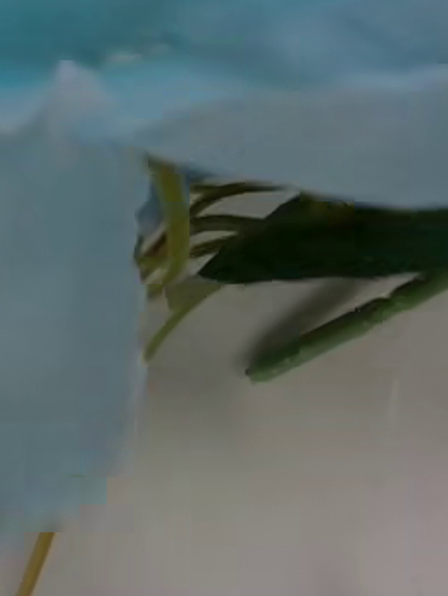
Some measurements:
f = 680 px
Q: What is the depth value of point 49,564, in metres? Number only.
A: 0.155
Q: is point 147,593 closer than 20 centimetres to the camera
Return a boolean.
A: True
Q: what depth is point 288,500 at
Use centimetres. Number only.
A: 15.3
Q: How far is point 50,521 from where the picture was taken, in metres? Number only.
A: 0.152
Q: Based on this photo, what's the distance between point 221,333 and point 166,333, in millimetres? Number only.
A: 12
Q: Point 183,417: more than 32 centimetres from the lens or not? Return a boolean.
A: False
